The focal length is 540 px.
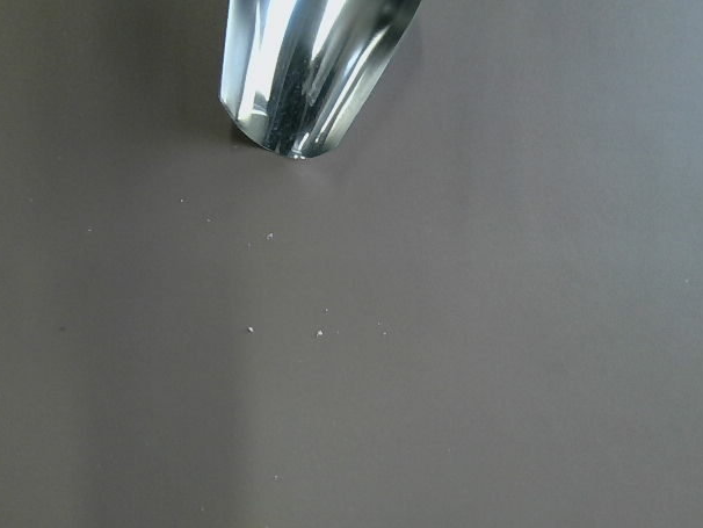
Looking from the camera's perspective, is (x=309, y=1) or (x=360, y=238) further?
(x=360, y=238)

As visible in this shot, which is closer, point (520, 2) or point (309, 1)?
point (309, 1)

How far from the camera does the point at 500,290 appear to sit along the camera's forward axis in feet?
1.038

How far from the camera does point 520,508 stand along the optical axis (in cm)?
32.2

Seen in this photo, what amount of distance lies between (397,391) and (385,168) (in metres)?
0.131

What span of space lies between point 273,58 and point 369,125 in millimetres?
65

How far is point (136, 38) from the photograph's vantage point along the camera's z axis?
303 mm

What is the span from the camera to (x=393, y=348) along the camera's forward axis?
31.6cm

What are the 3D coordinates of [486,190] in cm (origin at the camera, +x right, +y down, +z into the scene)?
(7.9, -4.3, 31.4)

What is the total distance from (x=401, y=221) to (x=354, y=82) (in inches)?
3.21

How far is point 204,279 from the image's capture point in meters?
0.310

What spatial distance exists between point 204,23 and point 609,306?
288 mm

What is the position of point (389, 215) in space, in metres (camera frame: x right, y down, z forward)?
(0.022, -0.028, 0.312)

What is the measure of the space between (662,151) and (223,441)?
311 millimetres

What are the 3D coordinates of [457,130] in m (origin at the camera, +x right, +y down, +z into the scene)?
(0.062, -0.078, 0.311)

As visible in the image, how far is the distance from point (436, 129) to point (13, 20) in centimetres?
24.6

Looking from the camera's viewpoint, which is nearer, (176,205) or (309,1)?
(309,1)

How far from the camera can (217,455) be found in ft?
1.031

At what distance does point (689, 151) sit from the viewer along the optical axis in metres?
0.317

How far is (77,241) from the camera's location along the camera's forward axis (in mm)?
306

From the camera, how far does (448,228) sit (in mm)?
314
